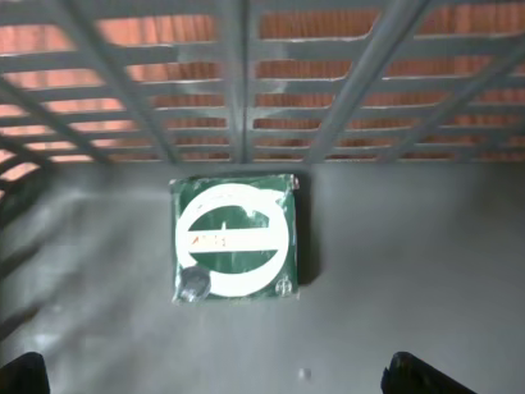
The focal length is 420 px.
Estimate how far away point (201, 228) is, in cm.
21.6
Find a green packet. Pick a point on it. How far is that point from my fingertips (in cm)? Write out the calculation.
Where the fingertips would meet: pixel (207, 378), depth ~ 9.5 cm
Green packet: pixel (232, 211), depth ~ 21.6 cm
Forward = object depth - fingertip depth = 21.6 - 9.5 = 12.1 cm
Right of the fingertips ~ 1.2 cm
Down from the fingertips ~ -4.4 cm
Distance = sqrt(forward**2 + right**2 + down**2) = sqrt(12.1**2 + 1.2**2 + (-4.4)**2) = 12.9 cm
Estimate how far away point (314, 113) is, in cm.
14.9
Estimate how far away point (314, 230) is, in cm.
22.9
